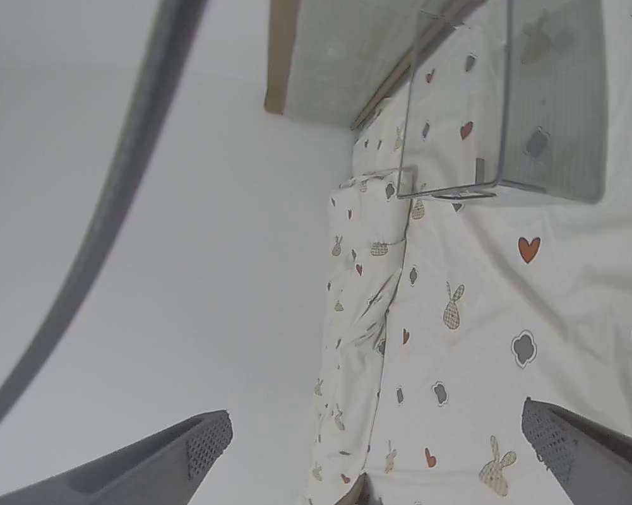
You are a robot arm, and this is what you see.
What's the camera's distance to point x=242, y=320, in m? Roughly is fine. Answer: 1.37
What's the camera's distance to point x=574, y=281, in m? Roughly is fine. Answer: 0.28
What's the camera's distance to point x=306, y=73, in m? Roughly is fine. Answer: 0.99
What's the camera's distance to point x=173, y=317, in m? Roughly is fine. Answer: 1.35
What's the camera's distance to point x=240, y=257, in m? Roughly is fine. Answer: 1.37
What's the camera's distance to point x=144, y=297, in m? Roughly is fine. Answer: 1.34
